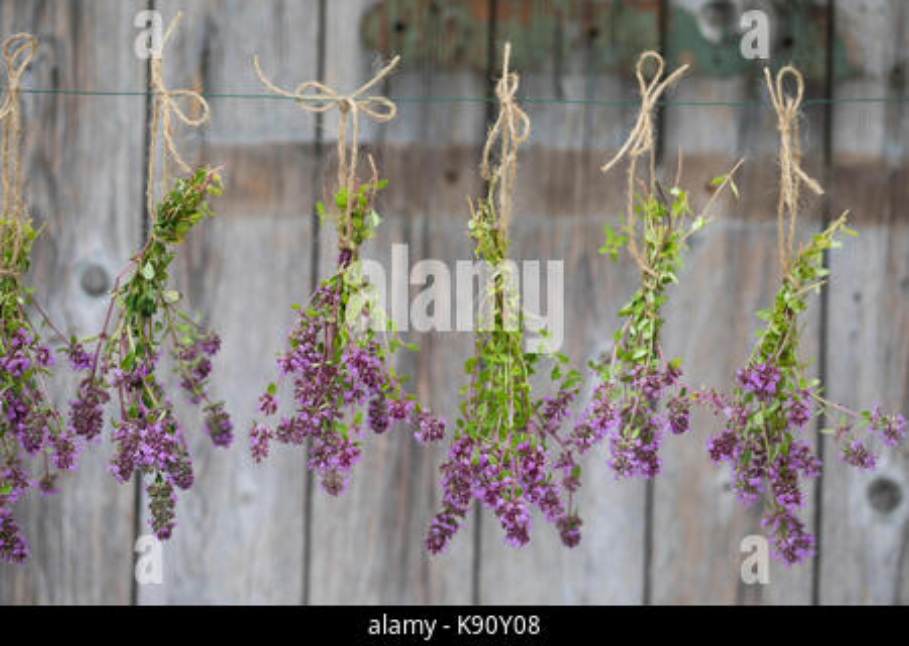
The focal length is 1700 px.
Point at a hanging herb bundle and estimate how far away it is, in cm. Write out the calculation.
Pixel: (156, 330)
Edges: (152, 527), (176, 19)
Apparent size = √((176 - 152)² + (527 - 19)²) = 509 px
Actual size ≈ 31.0 cm
Depth = focal length · actual size / apparent size = 1700 · 31.0 / 509 = 103.5 cm
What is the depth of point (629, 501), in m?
1.217
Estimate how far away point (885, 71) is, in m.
1.213
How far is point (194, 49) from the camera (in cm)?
121.3
